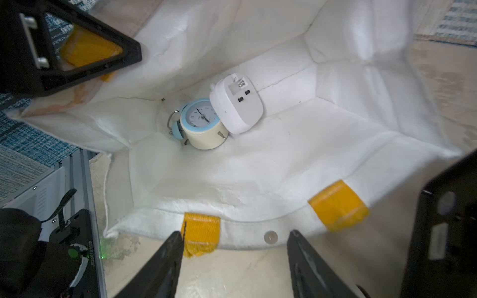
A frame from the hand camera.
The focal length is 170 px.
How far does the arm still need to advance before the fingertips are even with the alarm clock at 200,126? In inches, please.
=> 8.4 inches
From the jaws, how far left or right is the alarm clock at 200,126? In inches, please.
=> left by 2.5 inches
